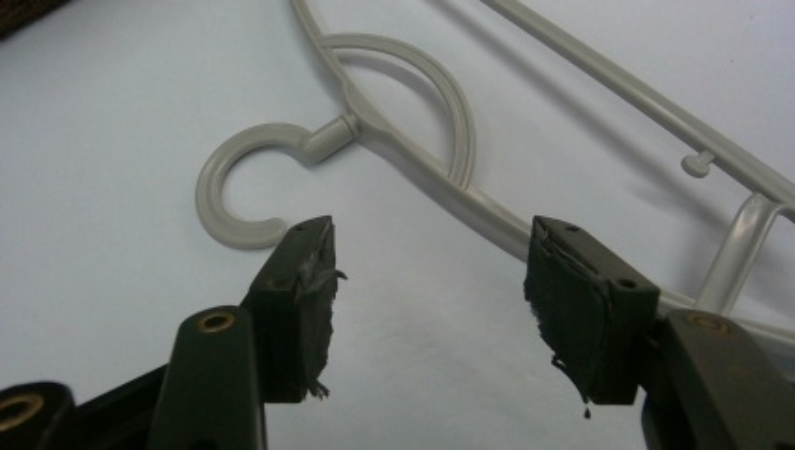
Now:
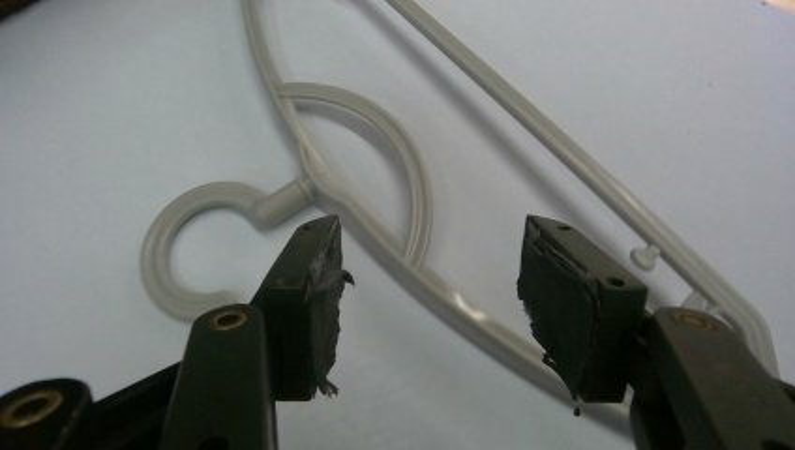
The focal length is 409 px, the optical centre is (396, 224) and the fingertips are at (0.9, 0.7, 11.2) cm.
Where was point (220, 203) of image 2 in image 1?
[268, 142]
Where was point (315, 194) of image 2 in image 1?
[360, 128]
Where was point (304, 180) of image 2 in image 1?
[349, 116]
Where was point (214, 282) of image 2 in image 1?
[265, 212]
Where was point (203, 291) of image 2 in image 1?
[255, 220]
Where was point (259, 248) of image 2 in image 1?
[306, 182]
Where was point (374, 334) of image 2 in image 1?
[424, 254]
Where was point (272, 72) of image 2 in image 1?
[313, 25]
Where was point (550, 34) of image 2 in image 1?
out of view
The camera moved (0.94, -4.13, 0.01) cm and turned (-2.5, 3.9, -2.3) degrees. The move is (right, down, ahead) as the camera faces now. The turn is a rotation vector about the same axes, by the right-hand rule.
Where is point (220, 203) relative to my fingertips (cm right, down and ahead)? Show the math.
Match in image 1: (268, 142)
Lens distortion: small
Corrected for the turn = (268, 142) rotated by (2.5, -3.9, 2.3) degrees = (239, 115)
Shift in y = 115 - 203 = -88 px
Pixels from centre = 115 - 224 = -109 px
Depth = (focal length × move down - pixels from centre × move ahead) / shift = (409 × (-4.13) - (-109) × 0.01) / (-88) = (-1689.17 - (-1.09)) / (-88) = -1688.08 / (-88) = 19.2 cm
Right of the camera = (x - centre x) × depth / focal length = (220 - 396) × 19.2 / 409 = -8.3 cm
Down from the camera = (y - centre y) × depth / focal length = (203 - 224) × 19.2 / 409 = -1.0 cm
From the fingertips = (right, down, depth) - fingertips = (-8.3, -1.0, 19.2) - (0.9, 0.7, 11.2) = (-9.2, -1.7, 8.0) cm
Is that point where the fingertips would close? no
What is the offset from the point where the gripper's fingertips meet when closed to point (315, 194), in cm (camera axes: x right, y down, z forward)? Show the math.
Match in image 1: (360, 128)
Lens distortion: small
Corrected for the turn = (360, 128) rotated by (2.5, -3.9, 2.3) degrees = (335, 106)
Shift in y = 106 - 194 = -88 px
Pixels from centre = 106 - 224 = -118 px
Depth = (focal length × move down - pixels from centre × move ahead) / shift = (409 × (-4.13) - (-118) × 0.01) / (-88) = (-1689.17 - (-1.18)) / (-88) = -1687.99 / (-88) = 19.2 cm
Right of the camera = (x - centre x) × depth / focal length = (315 - 396) × 19.2 / 409 = -3.8 cm
Down from the camera = (y - centre y) × depth / focal length = (194 - 224) × 19.2 / 409 = -1.4 cm
From the fingertips = (right, down, depth) - fingertips = (-3.8, -1.4, 19.2) - (0.9, 0.7, 11.2) = (-4.7, -2.1, 8.0) cm
Is that point where the fingertips would close? no
